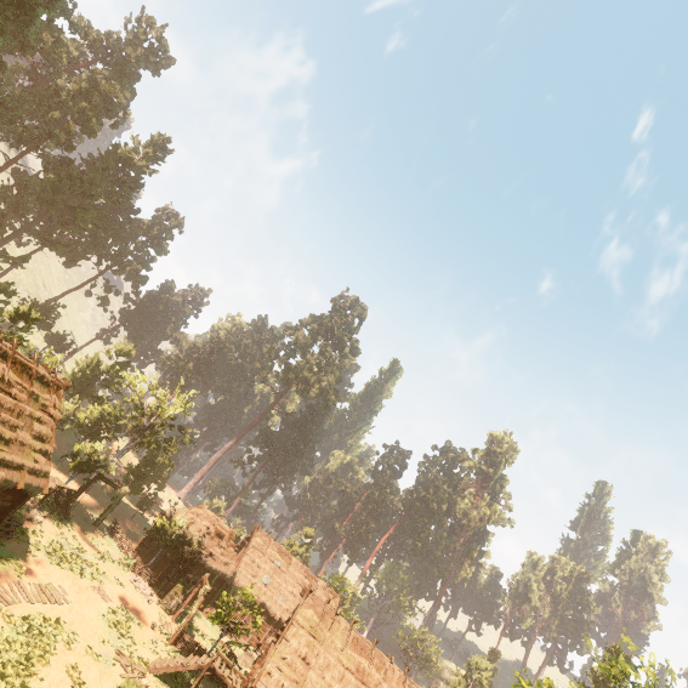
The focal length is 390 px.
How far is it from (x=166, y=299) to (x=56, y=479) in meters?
49.4

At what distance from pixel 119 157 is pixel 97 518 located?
44522mm

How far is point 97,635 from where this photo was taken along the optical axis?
66.2ft

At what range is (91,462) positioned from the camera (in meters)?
31.4

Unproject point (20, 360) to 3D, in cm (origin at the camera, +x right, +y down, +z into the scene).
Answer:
(-1679, 87, 1961)

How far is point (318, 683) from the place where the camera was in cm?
2070

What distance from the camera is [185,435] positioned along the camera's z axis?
44.8m

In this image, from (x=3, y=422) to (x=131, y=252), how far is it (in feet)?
170

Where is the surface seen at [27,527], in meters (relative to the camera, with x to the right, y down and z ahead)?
(-19.63, 11.31, 23.52)

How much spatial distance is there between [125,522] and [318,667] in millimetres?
30280

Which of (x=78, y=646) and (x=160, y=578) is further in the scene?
(x=160, y=578)

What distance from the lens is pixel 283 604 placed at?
3832 centimetres

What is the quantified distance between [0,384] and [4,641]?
10.9 meters

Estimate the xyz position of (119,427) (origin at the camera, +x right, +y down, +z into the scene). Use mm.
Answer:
(-24008, 8903, 40731)

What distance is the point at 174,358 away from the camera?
68537mm

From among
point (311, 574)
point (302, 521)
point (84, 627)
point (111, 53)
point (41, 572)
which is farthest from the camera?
point (302, 521)

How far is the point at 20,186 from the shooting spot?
4920 cm

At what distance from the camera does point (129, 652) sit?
816 inches

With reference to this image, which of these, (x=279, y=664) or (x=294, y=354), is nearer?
(x=279, y=664)

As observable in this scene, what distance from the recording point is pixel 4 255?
45225 millimetres

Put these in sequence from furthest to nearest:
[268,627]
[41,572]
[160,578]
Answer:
[268,627], [160,578], [41,572]

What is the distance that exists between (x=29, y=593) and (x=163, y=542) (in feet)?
46.3

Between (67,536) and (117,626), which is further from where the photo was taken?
(67,536)
